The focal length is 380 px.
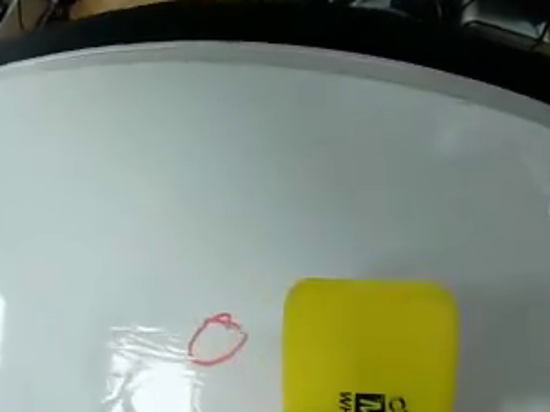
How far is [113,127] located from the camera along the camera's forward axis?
0.701ft

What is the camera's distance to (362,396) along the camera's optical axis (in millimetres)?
83

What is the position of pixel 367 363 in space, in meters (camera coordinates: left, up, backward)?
(-0.022, -0.038, -0.085)

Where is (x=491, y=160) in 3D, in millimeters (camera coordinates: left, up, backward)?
(-102, 26, -163)

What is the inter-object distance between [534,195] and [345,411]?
14.2cm

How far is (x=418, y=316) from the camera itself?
0.09 m

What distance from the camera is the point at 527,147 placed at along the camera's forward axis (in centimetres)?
16.2

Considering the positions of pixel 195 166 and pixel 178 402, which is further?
pixel 195 166

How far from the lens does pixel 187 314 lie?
0.561 ft

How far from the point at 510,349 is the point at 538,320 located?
0.77 inches

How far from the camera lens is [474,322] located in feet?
0.47

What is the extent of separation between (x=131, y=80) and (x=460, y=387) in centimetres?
24.8

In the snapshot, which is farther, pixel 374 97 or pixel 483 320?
pixel 374 97

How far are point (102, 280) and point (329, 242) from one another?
120mm

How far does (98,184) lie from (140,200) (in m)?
0.03

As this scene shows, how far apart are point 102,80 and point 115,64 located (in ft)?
0.04

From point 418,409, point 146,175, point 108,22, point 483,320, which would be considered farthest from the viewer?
point 108,22

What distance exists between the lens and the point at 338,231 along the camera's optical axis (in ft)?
0.55

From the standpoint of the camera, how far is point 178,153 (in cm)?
19.7

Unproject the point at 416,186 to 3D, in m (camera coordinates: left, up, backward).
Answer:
(-0.064, 0.010, -0.167)

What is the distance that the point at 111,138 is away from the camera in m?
0.21

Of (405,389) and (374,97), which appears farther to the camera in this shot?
(374,97)

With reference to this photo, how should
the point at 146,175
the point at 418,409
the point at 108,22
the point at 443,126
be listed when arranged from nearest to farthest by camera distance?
the point at 418,409 < the point at 443,126 < the point at 146,175 < the point at 108,22
